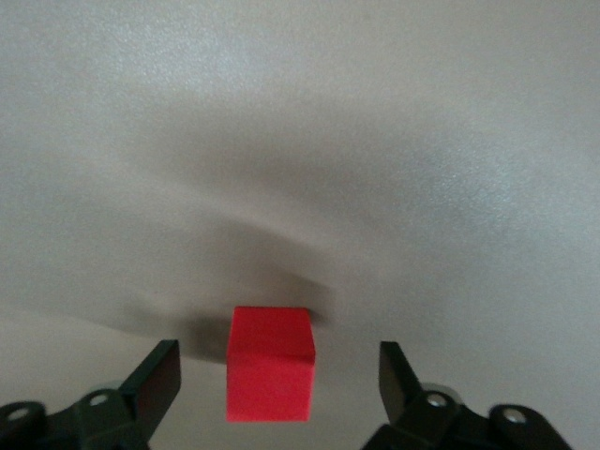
1. How much should the hand move in the plane normal to the approach direction to point right at the red cube seen at [272, 346]? Roughly is fine.
left 2mm; up 18mm
